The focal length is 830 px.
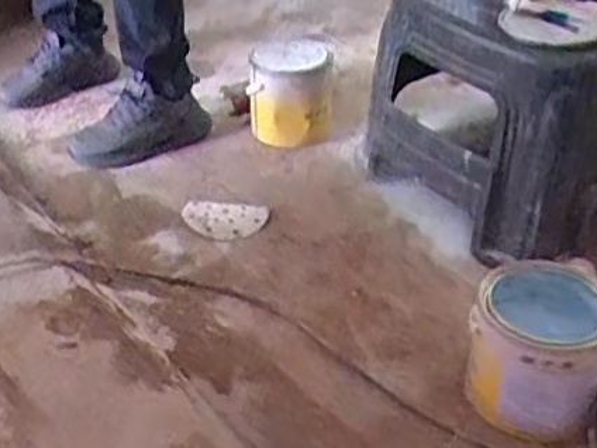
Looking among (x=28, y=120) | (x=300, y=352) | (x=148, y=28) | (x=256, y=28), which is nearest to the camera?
(x=300, y=352)

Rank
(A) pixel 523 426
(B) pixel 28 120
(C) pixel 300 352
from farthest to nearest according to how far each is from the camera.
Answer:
(B) pixel 28 120 → (C) pixel 300 352 → (A) pixel 523 426

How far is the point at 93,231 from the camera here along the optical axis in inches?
55.43

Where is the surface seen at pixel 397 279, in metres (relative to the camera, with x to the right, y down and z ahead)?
(0.153, 0.086, 1.289)

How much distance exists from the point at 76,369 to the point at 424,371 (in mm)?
460

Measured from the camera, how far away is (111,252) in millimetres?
1339

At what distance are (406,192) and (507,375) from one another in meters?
0.479

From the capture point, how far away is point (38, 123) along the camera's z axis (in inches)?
68.73

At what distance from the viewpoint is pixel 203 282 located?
128.2 cm

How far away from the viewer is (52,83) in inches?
72.53

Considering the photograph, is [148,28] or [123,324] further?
[148,28]

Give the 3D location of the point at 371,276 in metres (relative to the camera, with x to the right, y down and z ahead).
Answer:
(0.113, 0.082, 1.305)

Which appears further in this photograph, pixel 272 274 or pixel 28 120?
pixel 28 120

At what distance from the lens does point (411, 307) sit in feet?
4.051

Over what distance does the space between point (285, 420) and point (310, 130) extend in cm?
79.1

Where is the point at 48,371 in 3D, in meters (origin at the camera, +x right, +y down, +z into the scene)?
(-0.326, 0.192, 1.079)

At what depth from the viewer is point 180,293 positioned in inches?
49.62

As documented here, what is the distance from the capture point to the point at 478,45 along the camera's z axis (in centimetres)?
124.7

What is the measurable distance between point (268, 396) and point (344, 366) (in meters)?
0.119

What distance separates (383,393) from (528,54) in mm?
507

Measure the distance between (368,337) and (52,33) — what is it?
1.081 metres

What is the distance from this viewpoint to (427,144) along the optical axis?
51.33 inches

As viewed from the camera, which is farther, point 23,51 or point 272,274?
point 23,51
